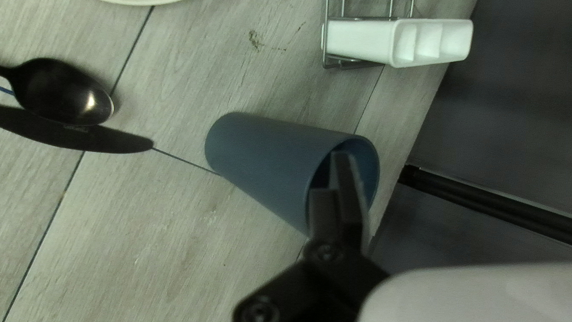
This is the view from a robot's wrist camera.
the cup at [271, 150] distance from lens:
12.9 in
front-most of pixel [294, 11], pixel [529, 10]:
Pixel [294, 11]
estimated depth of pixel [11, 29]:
11.3 in
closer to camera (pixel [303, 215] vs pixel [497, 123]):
Pixel [303, 215]
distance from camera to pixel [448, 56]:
18.1 in
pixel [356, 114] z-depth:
22.0 in
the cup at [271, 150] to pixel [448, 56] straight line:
9.8 in
